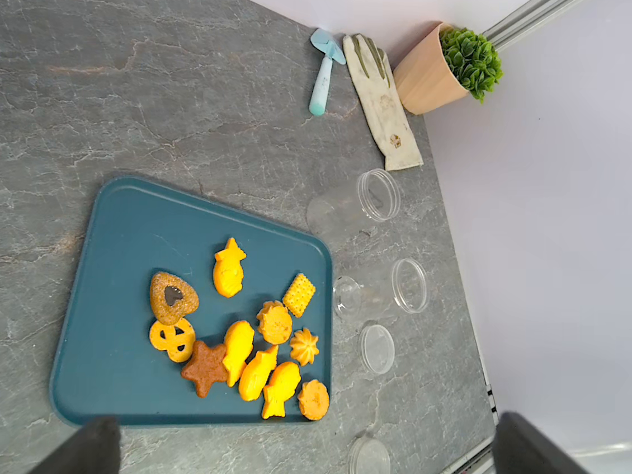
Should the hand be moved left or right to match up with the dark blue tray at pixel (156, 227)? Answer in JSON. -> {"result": "left"}
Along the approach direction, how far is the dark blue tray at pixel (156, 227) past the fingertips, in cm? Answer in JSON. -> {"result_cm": 29.0}
